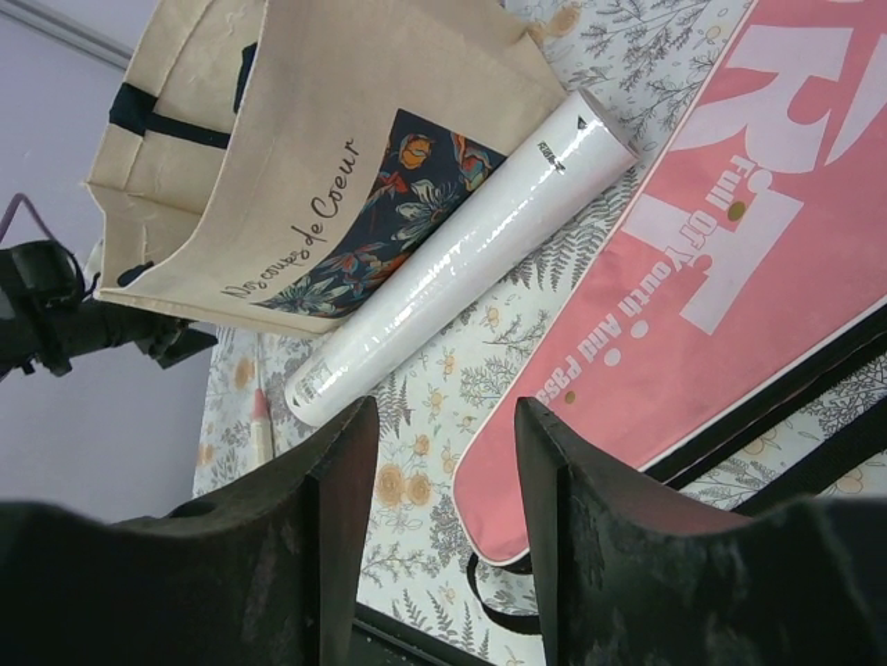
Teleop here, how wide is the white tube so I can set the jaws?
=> 2.4 inches wide.
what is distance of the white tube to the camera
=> Maybe 14.0 inches.
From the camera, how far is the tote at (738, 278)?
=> About 11.8 inches from the camera.
